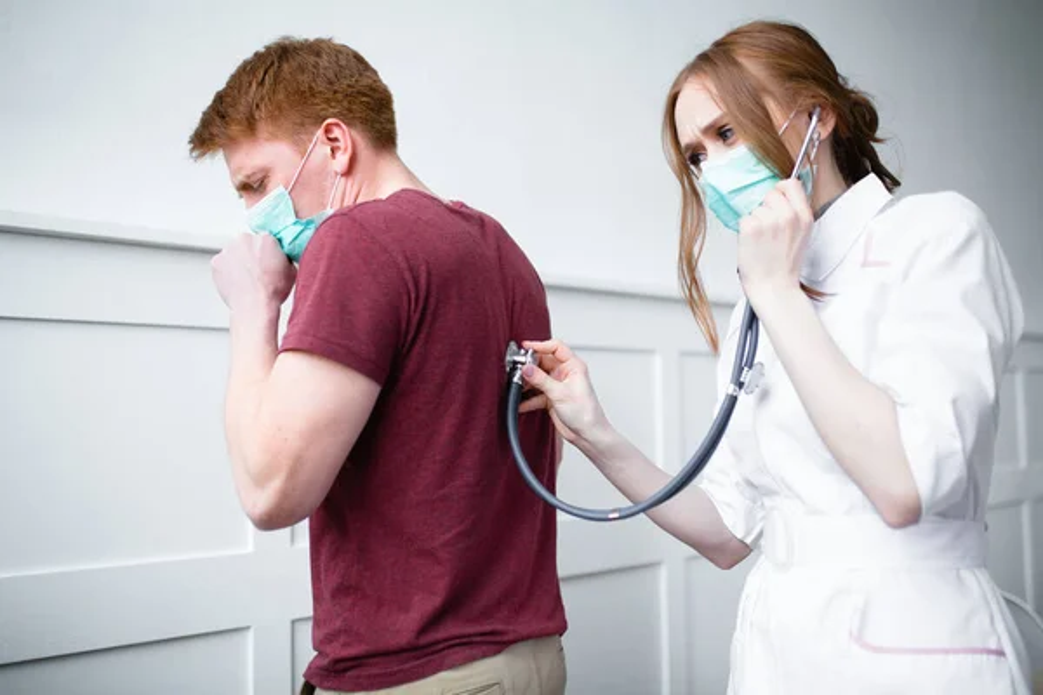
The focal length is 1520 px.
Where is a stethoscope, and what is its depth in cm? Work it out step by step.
Position in the image: (710, 440)
Opposite edges: (543, 499), (817, 141)
Span in pixels = sqrt((817 - 543)^2 + (499 - 141)^2) = 451 px
Physical span: about 37.0 cm
Distance = focal length * physical span / span in pixels = 1520 * 37.0 / 451 = 124.7 cm
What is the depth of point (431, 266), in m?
1.169
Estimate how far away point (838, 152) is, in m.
1.360
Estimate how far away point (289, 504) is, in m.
1.126
